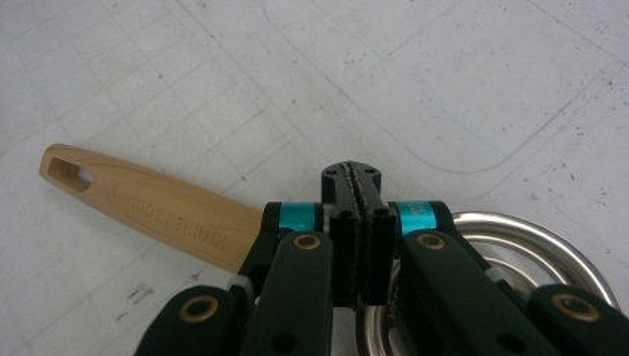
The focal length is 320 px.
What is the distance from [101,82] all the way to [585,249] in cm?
20.9

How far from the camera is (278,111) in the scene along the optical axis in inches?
5.43

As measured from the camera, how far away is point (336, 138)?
0.432ft

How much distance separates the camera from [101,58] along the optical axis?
0.15 m

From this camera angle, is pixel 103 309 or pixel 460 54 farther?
pixel 460 54

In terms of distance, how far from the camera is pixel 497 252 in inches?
3.93

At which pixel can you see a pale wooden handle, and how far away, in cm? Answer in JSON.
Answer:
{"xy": [159, 212], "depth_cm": 11.1}

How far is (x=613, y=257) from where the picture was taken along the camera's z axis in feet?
0.36

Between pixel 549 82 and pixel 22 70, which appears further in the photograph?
pixel 22 70

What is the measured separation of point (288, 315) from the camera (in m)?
0.05

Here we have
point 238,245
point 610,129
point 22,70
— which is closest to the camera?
point 238,245

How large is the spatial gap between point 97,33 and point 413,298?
187 millimetres

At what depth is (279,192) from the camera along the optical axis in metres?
0.12

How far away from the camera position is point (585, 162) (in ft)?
0.40

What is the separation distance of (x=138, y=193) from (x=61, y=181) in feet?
0.12

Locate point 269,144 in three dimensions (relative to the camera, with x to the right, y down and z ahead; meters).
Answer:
(-0.018, -0.014, 0.133)

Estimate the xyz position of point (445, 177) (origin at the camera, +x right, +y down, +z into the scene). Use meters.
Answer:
(0.050, 0.000, 0.123)
